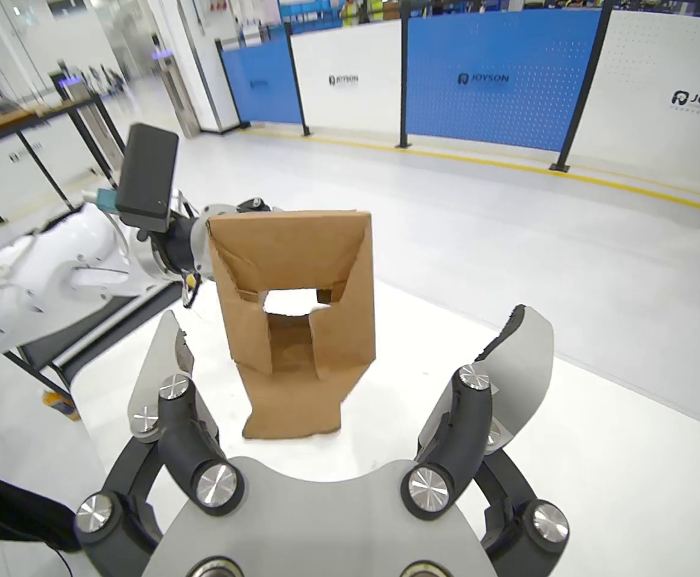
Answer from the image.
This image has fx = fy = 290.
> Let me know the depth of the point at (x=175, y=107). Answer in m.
3.870 m
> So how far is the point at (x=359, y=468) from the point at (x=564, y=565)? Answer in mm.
257 mm
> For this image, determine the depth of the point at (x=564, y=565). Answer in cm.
29.9 cm
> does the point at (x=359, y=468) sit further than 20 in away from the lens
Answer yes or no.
no
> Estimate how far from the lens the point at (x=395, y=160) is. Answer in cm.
286.2 cm
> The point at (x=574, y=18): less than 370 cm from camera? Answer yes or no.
yes
